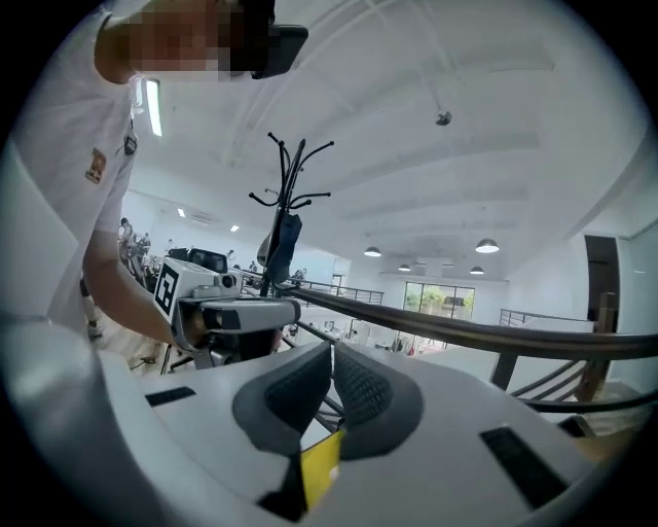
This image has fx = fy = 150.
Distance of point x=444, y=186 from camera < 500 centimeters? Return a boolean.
true

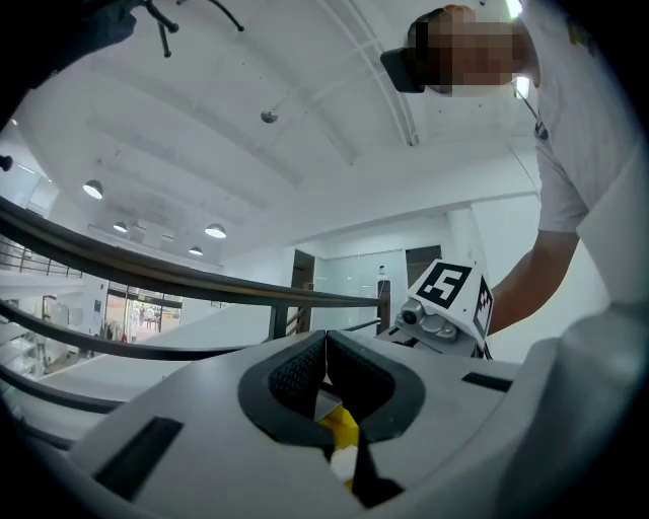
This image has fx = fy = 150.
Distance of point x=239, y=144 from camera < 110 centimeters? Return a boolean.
false

